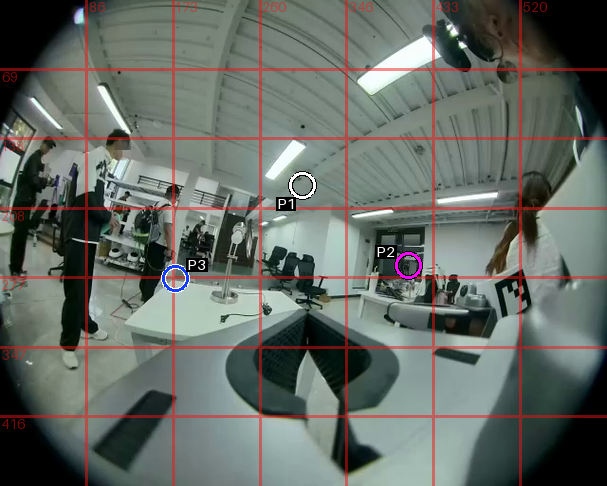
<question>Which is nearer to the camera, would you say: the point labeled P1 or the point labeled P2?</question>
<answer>the point labeled P2</answer>
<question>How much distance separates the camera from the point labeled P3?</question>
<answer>2.65m</answer>
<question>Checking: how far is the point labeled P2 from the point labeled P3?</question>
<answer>5.09m</answer>
